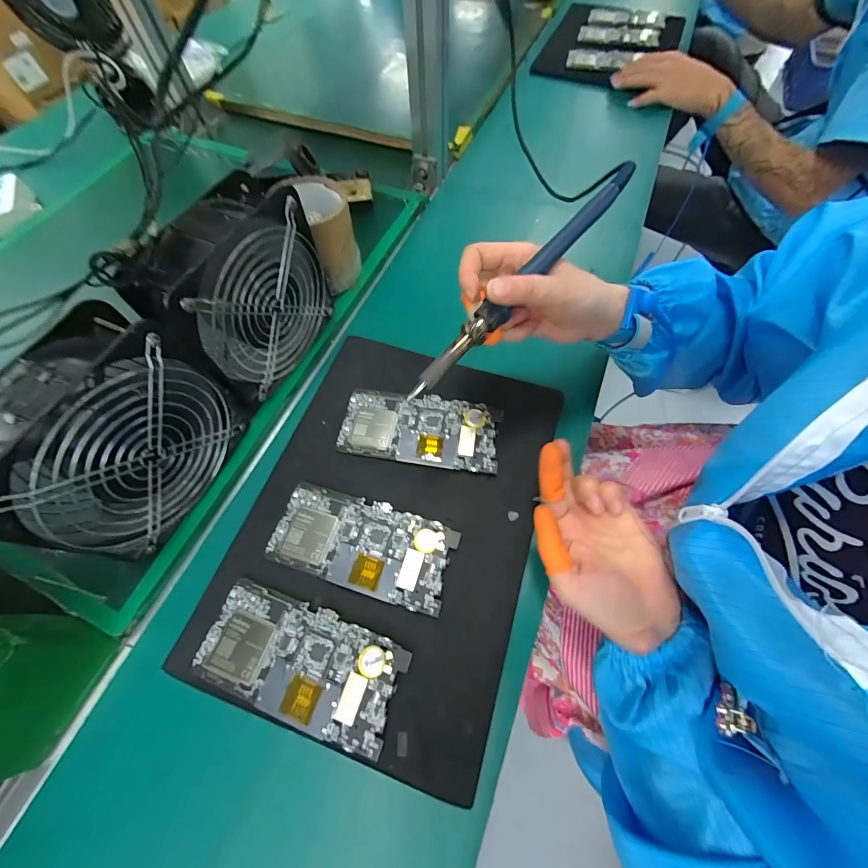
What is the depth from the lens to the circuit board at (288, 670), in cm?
27.9
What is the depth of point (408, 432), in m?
0.362
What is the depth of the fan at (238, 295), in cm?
34.3
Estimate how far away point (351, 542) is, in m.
0.314
